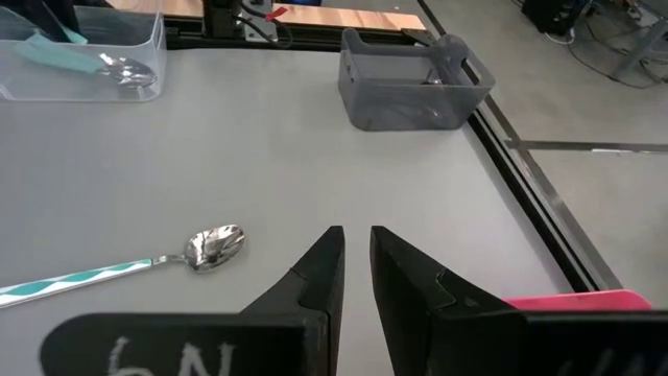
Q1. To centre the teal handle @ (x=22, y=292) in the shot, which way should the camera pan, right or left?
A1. Left

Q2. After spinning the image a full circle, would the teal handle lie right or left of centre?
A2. Left

